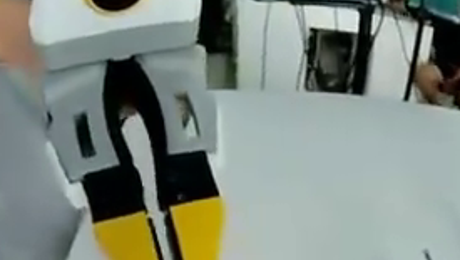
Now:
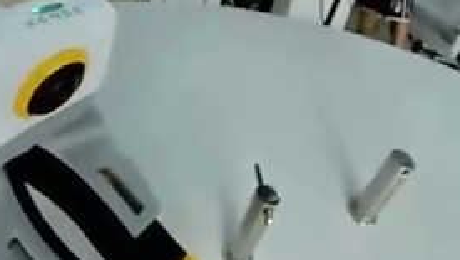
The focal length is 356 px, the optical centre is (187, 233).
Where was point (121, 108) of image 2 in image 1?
[277, 200]
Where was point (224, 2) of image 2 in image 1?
[308, 81]
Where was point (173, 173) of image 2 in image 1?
out of view
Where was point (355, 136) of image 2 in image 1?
out of view
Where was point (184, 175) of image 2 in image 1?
out of view
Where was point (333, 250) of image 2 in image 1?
out of view
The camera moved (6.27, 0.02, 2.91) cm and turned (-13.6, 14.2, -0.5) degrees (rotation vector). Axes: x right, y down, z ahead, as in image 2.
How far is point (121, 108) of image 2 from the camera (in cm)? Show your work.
In image 1: (277, 200)
Lens distortion: too large to triangulate
Depth by eye ≈ 29.2 cm
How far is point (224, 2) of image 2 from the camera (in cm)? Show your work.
In image 1: (308, 81)
Lens distortion: too large to triangulate
Depth by eye ≈ 198.4 cm
